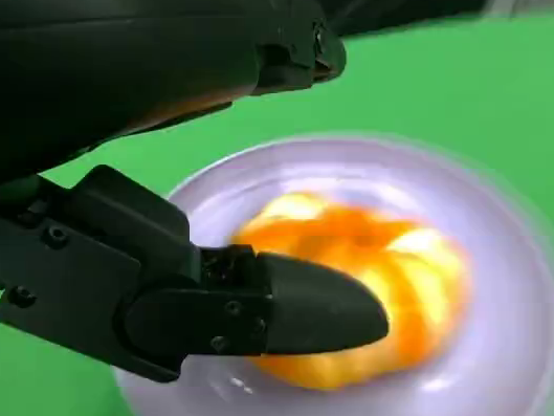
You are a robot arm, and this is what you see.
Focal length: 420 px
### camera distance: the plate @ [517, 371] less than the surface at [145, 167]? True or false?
true

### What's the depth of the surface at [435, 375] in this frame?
0.171 metres

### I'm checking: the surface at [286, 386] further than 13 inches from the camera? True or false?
false

